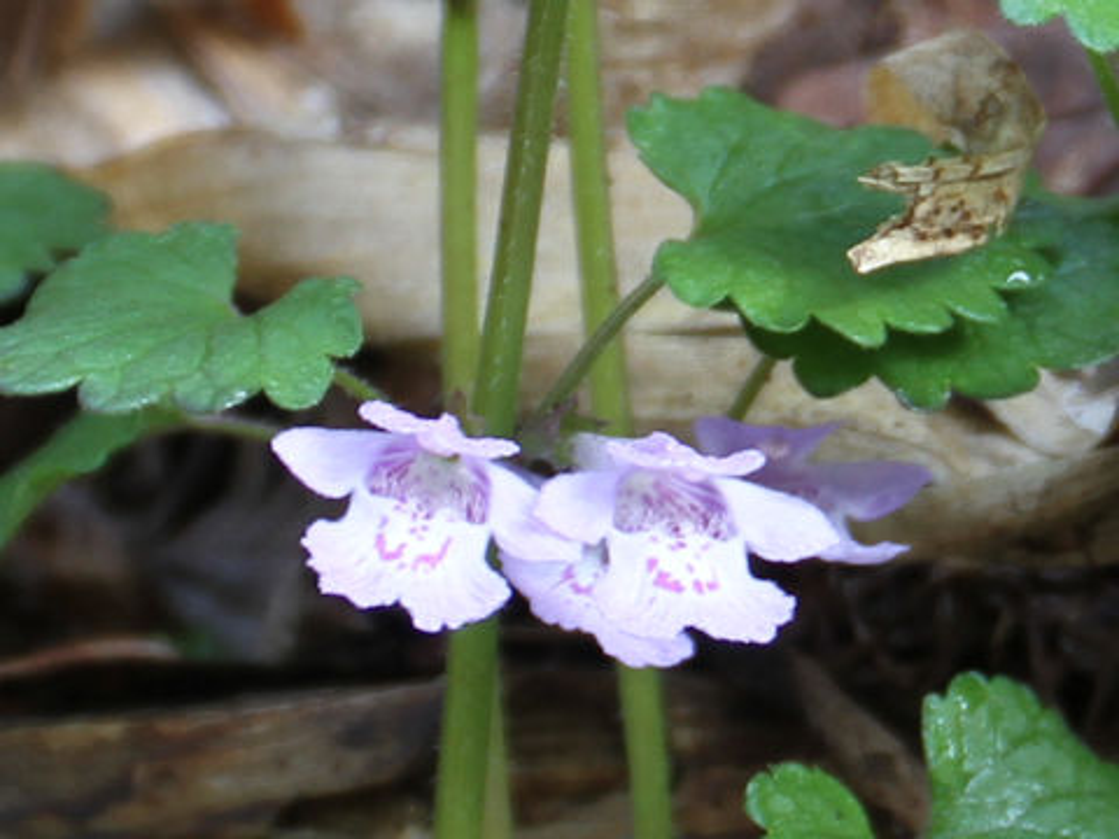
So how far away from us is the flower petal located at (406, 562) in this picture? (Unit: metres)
Estimated at 0.132 metres.
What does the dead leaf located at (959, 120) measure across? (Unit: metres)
It measures about 0.009 metres.
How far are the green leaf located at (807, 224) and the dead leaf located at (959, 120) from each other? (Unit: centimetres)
It's about 1.4 centimetres.
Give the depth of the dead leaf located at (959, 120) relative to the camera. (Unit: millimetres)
Approximately 155 millimetres.
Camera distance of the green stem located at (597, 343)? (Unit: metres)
Somewhere near 0.142 metres.
